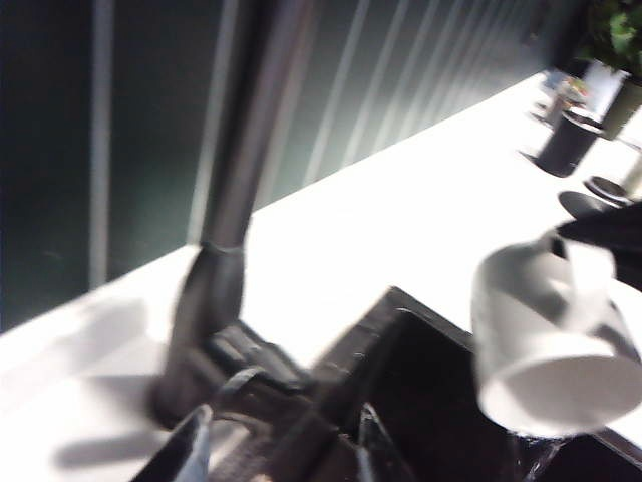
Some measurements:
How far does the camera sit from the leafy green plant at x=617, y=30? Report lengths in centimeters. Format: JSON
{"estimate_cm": 135.7}

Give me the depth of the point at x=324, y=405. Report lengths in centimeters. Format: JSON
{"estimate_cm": 34.9}

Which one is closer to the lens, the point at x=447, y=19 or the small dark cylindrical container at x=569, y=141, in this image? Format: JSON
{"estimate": "point at x=447, y=19"}

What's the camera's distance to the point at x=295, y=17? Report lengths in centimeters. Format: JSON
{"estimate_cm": 16.3}

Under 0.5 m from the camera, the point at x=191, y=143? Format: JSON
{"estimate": true}

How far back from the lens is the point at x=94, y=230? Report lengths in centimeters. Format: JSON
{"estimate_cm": 26.0}

